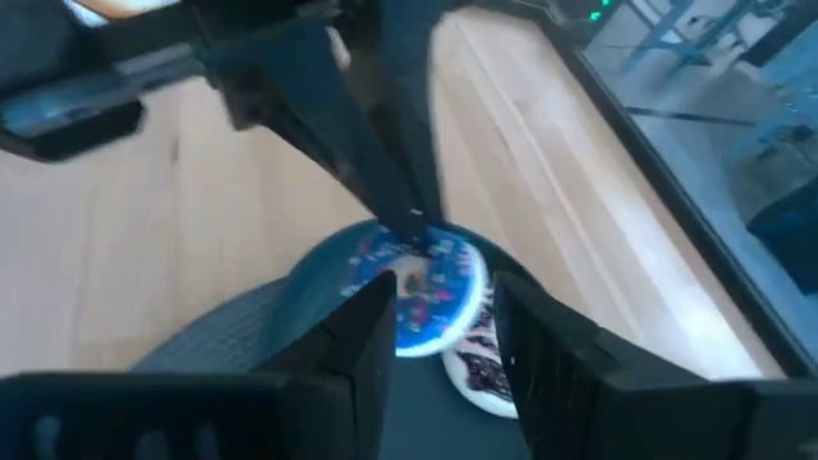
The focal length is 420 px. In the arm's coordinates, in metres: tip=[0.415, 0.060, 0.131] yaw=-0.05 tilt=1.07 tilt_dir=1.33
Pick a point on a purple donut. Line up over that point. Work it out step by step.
Purple donut: at (416, 288)
Spot straight below the gripper: (423, 328)
Offset right in the picture: about -0.003 m
Offset up in the picture: about 0.014 m
Picture right, in the arm's axes = (cos(yaw), sin(yaw)) = (cos(-0.05), sin(-0.05)) = (0.999, -0.050)
Picture up, in the arm's axes = (-sin(yaw), cos(yaw)) = (0.050, 0.999)
Move = offset right * picture right + offset up * picture up = -0.003 * (0.999, -0.050) + 0.014 * (0.050, 0.999) = (-0.002, 0.014) m
Goal = tip + move = (0.415, 0.060) + (-0.002, 0.014) = (0.413, 0.074) m
Length of the move = sqrt((-0.002)^2 + 0.014^2) = 0.014 m
Already lined up (within 0.02 m)? 0.014 < 0.02, so yes
